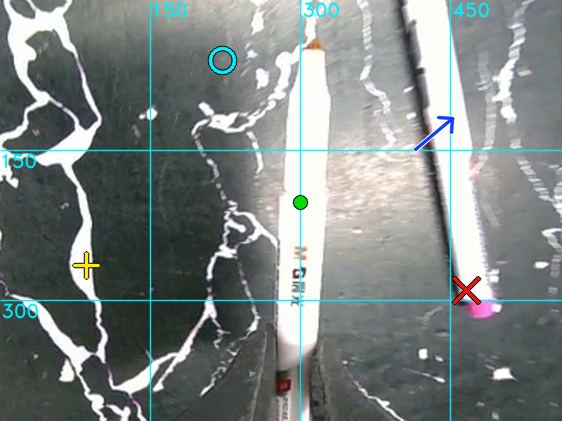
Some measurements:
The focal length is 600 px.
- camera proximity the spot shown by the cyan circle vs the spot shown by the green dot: spot shown by the green dot
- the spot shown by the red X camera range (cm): 19.2
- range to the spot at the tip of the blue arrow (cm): 17.4
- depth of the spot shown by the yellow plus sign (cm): 17.5
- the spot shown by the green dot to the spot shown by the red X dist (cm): 9.3
